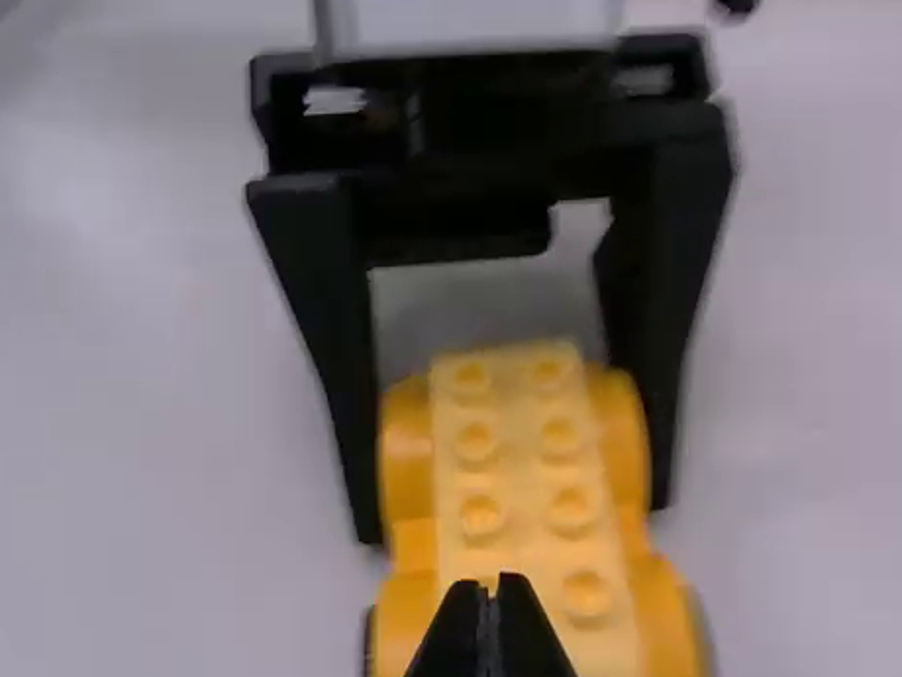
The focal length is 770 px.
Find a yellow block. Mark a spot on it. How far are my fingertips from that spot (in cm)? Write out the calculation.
Where the fingertips would meet: at (492, 621), depth ≈ 9.5 cm
Yellow block: at (512, 452), depth ≈ 15.1 cm
Forward = object depth - fingertip depth = 15.1 - 9.5 = 5.6 cm
Right of the fingertips ≈ 0.4 cm
Down from the fingertips ≈ -1.3 cm
Total distance = √(forward² + right² + down²) = √(5.6² + 0.4² + (-1.3)²) = 5.8 cm
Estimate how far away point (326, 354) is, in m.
0.15
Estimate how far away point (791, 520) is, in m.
0.18
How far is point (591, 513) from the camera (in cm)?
14.0
